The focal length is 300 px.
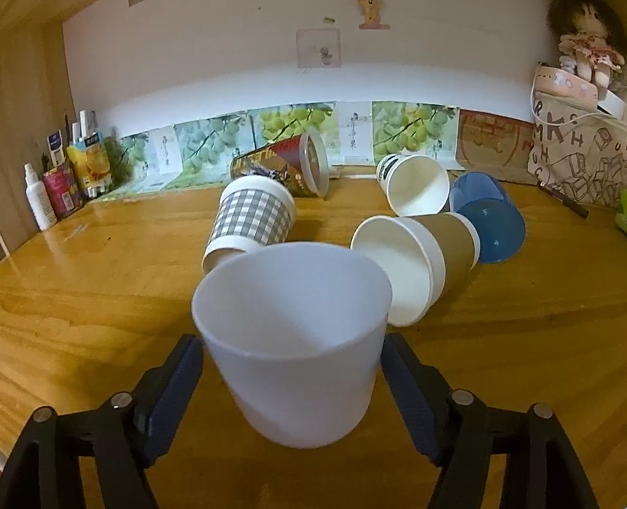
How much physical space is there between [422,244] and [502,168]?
44.8 centimetres

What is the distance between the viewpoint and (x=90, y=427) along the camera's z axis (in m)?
0.057

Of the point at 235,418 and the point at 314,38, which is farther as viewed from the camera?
the point at 314,38

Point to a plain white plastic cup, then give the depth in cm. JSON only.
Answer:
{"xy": [293, 343], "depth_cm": 13.4}

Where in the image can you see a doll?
(593, 47)

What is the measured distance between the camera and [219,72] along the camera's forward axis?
434 millimetres

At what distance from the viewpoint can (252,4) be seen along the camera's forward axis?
362 millimetres

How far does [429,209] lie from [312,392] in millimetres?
273

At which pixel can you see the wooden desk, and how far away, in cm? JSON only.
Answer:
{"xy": [69, 303], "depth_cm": 22.6}

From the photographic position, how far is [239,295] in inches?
4.67

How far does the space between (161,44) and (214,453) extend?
603 millimetres

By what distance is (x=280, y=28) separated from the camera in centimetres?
38.7

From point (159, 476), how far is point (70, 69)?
2.485 feet

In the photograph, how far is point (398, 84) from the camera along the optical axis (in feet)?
1.395

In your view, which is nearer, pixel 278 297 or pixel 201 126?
pixel 278 297

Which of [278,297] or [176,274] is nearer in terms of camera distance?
[278,297]

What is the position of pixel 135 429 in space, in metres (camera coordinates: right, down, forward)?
(-0.047, 0.047, 0.060)

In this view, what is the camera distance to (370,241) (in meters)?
0.199

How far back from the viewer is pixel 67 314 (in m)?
0.212

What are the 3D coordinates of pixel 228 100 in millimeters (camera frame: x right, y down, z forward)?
(-145, -271, 463)
